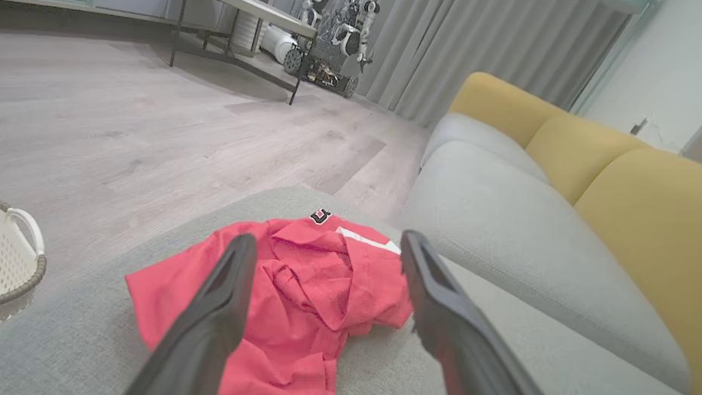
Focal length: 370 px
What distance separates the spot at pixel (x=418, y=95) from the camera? 3.72 meters.
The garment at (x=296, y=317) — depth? 0.26 meters.
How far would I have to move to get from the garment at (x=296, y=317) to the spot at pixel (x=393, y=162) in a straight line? 1.96 meters.
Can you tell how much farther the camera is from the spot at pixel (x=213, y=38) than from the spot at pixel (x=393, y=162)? 0.63 meters.
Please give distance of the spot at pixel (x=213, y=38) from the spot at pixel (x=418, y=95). 1.97 meters.
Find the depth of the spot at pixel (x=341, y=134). 2.22 meters.
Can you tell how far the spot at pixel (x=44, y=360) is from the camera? 0.19 meters.
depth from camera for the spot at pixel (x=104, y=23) 2.14 meters.
